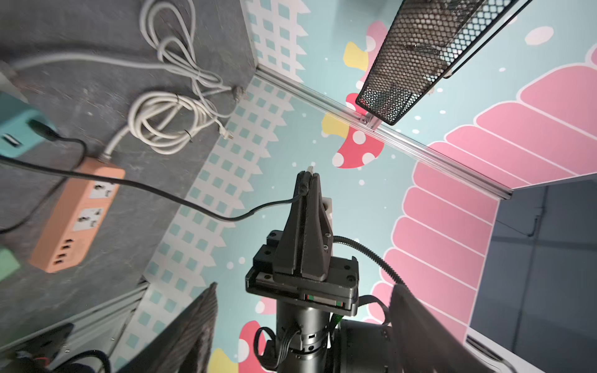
Input: Would the hand remain short of the adapter seen at x=85, y=200 following a 89 mm forward move along its axis? Reply YES or NO.
Output: YES
Input: What lateral offset separates the adapter seen at x=85, y=200 from the gripper's fingertips?
Output: The left/right gap between the gripper fingers and the adapter seen at x=85, y=200 measures 308 mm to the left.
